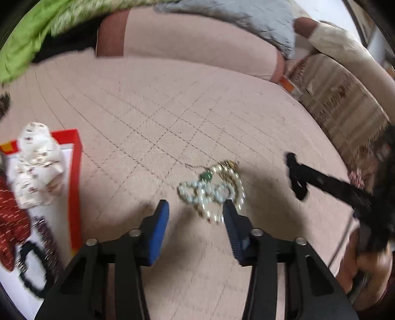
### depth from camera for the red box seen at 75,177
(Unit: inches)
4.6in

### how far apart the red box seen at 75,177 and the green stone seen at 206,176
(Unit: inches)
5.8in

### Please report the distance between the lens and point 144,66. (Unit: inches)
12.1in

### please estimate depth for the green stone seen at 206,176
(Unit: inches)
7.1in

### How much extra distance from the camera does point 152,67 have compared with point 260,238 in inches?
9.6in

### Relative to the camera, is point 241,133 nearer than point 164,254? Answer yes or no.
no

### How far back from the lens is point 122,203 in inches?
5.3in

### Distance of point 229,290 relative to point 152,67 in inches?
17.6in

